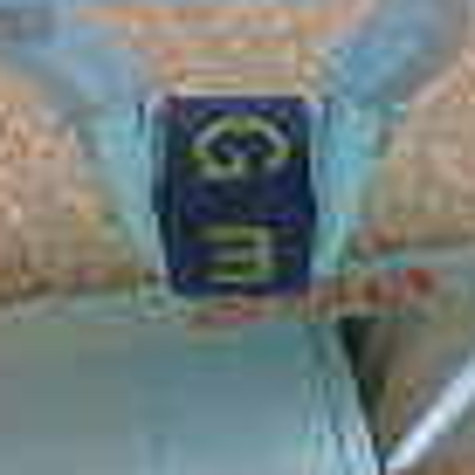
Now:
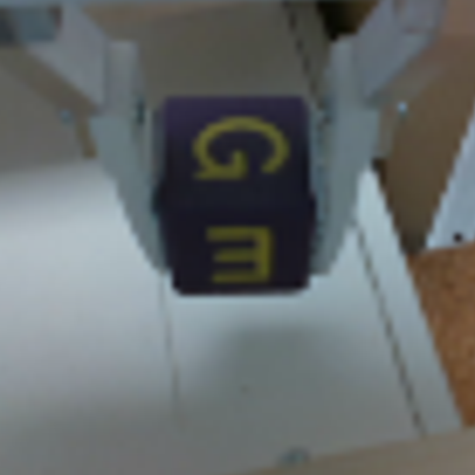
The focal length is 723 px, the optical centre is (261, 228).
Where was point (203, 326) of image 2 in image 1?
out of view
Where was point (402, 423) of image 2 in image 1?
out of view
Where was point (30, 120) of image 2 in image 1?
[41, 366]
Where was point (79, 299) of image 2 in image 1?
out of view
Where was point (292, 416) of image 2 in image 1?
out of view
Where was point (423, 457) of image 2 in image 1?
out of view
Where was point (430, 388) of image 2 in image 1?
out of view
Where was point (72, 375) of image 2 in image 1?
out of view
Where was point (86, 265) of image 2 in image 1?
out of view
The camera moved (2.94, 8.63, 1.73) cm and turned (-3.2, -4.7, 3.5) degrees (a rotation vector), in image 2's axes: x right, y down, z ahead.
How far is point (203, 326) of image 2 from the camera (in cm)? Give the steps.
Same point in image 1: out of view, so can't triangulate
Depth by eye ≈ 24.1 cm
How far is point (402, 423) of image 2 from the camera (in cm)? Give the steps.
Same point in image 1: out of view, so can't triangulate
Depth by eye ≈ 22.5 cm
